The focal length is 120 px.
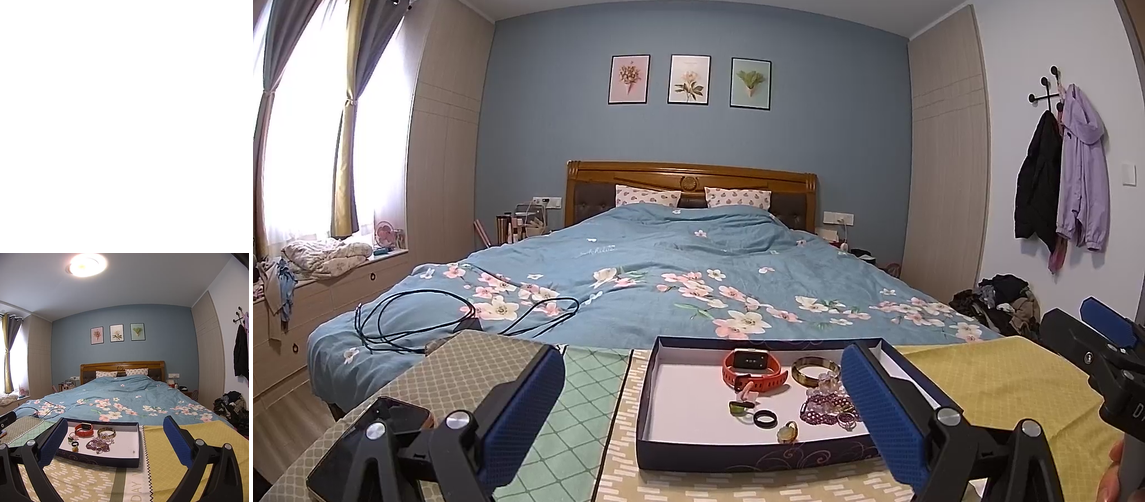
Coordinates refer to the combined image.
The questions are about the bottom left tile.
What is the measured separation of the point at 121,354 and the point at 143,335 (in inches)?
24.96

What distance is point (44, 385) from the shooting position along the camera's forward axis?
2418mm

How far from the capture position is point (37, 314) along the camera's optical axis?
195.7 centimetres

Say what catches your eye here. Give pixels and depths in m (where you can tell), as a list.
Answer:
- gold bangle [106, 432]
- amber ring [75, 449]
- red smartwatch [84, 429]
- shallow dark-blue box [95, 458]: 0.209 m

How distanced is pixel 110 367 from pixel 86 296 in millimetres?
1615

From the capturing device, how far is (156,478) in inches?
6.56

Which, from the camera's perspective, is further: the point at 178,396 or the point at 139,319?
the point at 139,319

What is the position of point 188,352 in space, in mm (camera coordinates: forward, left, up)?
(2301, -1432, 566)

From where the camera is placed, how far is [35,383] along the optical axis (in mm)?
2097

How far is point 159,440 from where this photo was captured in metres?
0.311

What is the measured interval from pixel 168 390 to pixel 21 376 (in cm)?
291.9

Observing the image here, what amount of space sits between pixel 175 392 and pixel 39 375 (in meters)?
2.763

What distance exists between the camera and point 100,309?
246.4 cm

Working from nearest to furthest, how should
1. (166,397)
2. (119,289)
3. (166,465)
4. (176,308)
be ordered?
(166,465) → (166,397) → (119,289) → (176,308)

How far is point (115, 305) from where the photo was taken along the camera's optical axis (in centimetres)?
241.2

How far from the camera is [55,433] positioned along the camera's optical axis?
0.074 meters

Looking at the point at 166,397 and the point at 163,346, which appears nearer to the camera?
the point at 166,397

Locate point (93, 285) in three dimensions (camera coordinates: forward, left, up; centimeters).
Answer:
(156.0, 50.4, 165.1)
